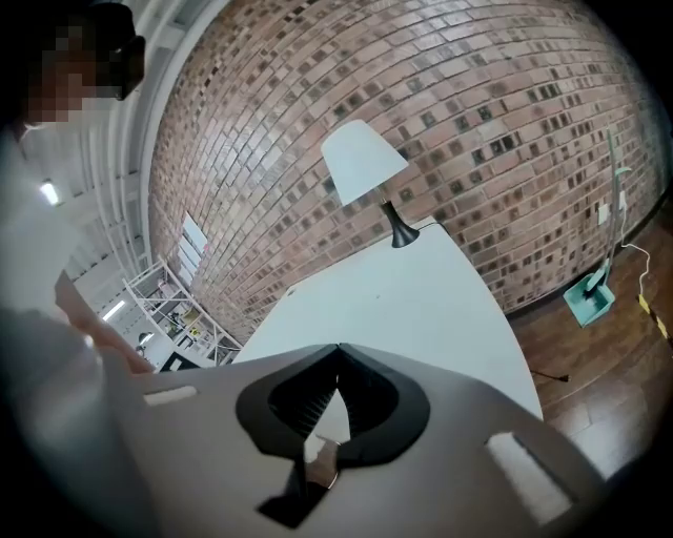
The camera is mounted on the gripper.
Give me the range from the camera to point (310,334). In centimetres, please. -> Around 38.0 cm.
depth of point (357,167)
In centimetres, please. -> Around 33.2 cm.
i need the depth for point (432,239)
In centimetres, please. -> Around 38.4 cm.
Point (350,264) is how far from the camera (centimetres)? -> Around 61.5 cm.
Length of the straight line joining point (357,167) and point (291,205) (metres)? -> Around 0.399 m.
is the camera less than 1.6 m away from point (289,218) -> Yep.
